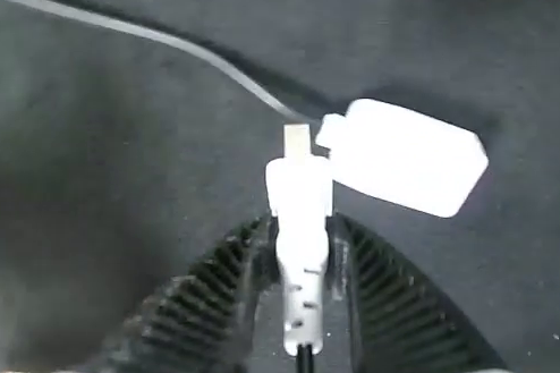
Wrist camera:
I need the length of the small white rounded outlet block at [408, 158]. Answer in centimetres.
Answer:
5.9 cm
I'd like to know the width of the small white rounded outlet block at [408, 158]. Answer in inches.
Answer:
1.3 in
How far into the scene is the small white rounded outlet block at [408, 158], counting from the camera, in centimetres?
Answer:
17.8 cm
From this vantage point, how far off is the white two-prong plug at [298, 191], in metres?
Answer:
0.117 m
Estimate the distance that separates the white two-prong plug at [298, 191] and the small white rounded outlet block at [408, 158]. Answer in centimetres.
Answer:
7.0 cm
